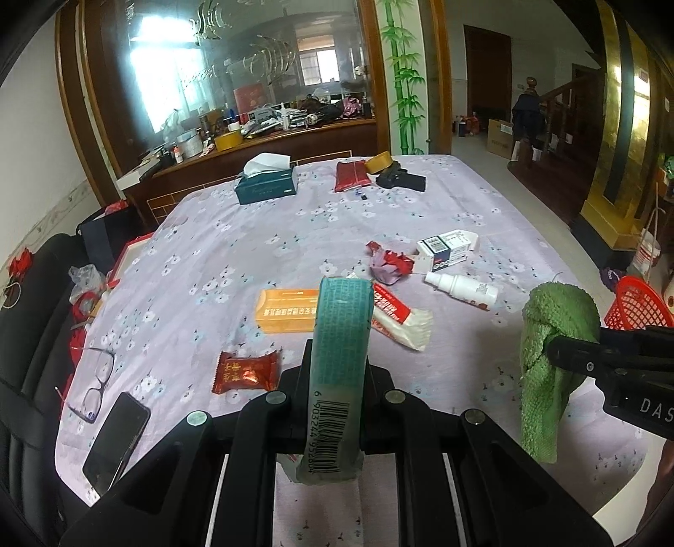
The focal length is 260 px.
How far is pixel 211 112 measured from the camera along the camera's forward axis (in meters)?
0.819

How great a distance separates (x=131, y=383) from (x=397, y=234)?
19.03 inches

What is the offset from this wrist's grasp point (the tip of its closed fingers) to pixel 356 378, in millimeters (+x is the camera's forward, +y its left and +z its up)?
(-52, -7, 3)

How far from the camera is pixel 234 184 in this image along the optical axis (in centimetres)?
70.9

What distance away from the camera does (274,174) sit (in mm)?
562

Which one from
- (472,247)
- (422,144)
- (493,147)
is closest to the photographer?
(472,247)

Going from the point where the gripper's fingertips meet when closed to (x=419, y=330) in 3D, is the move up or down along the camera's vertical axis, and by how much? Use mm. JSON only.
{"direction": "down", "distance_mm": 22}

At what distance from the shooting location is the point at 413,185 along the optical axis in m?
0.527

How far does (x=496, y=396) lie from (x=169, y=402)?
37.5 centimetres

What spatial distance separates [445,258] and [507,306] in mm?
109

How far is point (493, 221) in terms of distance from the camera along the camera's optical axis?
1.348 ft

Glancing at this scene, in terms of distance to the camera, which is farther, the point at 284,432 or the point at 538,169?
the point at 538,169

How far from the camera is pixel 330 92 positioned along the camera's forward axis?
81.9 centimetres

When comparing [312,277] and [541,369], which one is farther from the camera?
[312,277]

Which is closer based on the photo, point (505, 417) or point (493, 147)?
point (505, 417)

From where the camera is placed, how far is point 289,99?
0.837 metres

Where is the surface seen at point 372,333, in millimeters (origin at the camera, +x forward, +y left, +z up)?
(291, -42, -62)

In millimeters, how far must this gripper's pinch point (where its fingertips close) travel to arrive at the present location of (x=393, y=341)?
165

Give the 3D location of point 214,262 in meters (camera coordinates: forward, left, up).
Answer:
(0.436, 0.220, 0.032)

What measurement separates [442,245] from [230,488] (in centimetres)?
34.9

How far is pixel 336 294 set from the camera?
0.305ft

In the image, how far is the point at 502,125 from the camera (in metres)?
2.368

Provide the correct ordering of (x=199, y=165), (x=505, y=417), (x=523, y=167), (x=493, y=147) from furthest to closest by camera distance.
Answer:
(x=493, y=147) > (x=523, y=167) > (x=199, y=165) > (x=505, y=417)

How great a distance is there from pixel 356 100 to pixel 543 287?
940 mm

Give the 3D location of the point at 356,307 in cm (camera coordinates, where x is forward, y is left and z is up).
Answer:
(8.9, -0.7, -1.0)

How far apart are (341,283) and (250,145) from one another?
0.904m

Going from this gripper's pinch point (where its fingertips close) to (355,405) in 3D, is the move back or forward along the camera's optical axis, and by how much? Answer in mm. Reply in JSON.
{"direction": "back", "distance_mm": 56}
